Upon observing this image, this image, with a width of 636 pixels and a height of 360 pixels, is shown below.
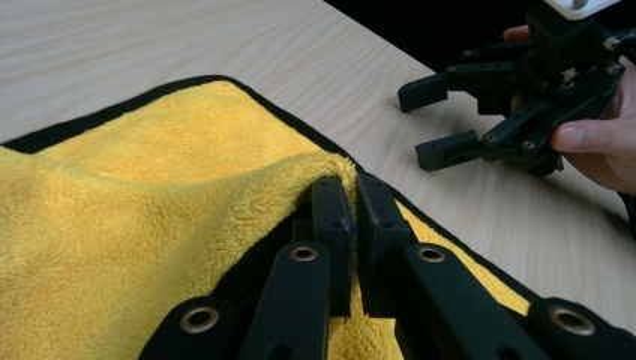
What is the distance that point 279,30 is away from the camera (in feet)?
1.001

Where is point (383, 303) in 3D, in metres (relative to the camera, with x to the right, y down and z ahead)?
(0.016, 0.031, 0.080)

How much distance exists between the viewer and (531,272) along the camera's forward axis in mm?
213

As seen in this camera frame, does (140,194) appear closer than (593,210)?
Yes

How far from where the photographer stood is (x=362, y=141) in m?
0.238

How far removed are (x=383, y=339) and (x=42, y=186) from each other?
0.441 ft

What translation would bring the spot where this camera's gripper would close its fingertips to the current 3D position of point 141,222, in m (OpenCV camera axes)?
(-0.078, 0.010, 0.013)

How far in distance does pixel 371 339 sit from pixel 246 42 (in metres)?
0.247

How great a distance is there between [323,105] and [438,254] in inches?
7.74

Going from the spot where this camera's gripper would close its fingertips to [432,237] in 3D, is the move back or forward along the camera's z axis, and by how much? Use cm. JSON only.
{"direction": "forward", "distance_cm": 8.4}

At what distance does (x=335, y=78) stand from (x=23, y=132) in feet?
0.700

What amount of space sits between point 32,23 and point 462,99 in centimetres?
36.5

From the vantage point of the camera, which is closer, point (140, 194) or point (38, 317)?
point (38, 317)

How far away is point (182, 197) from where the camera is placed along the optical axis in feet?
0.446

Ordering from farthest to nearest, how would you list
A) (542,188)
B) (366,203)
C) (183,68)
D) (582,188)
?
(582,188) → (542,188) → (183,68) → (366,203)

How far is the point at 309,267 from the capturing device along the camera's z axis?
6.5 centimetres

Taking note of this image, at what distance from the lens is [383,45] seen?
36.9 centimetres

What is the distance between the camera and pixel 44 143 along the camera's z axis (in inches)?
5.94

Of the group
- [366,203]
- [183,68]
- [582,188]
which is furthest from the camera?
[582,188]

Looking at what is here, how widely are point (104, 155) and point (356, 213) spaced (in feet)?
0.432

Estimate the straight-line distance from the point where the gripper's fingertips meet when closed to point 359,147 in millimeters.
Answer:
126

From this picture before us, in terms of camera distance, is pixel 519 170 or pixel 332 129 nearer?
pixel 332 129

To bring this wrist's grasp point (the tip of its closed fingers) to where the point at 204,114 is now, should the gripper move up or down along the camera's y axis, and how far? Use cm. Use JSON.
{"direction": "up", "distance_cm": 4.6}

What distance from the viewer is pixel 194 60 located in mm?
232

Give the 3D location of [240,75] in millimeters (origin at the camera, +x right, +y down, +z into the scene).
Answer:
(-56, -76, 239)

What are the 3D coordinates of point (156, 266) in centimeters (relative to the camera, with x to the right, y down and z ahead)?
(-5.5, 3.0, 11.1)

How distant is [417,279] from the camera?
6.2 centimetres
